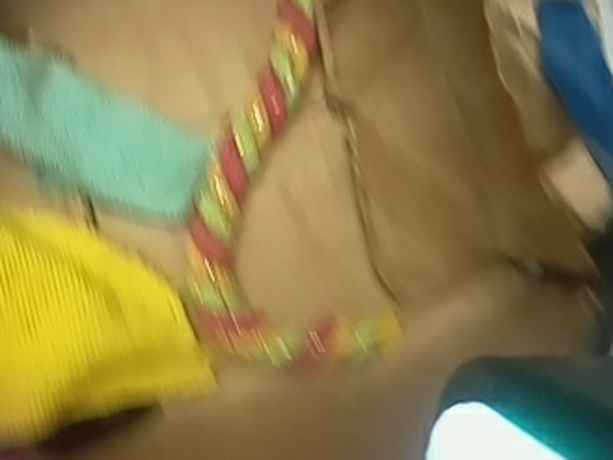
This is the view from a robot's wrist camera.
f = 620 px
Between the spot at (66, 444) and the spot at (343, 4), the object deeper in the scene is the spot at (343, 4).
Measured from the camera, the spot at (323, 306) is 244 millimeters away.
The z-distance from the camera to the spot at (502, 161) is 256 millimeters.
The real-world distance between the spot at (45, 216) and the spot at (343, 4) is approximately 144 millimeters.
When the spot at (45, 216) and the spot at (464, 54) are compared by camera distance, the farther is the spot at (464, 54).
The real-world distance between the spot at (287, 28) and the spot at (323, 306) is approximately 107 millimeters.
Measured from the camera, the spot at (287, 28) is 234 millimeters away.
